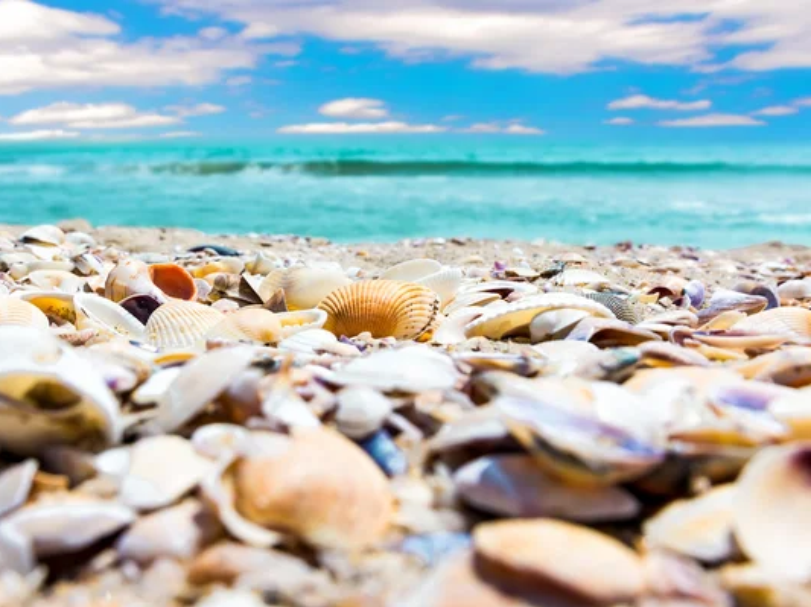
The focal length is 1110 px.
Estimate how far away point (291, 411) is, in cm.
23.9
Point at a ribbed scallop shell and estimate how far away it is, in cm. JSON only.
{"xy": [381, 309], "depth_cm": 38.6}
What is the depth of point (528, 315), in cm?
37.0
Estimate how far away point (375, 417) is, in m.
0.236
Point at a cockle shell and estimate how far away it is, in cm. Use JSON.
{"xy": [314, 489], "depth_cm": 21.1}
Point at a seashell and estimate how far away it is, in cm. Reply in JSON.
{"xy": [537, 492], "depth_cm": 20.8}
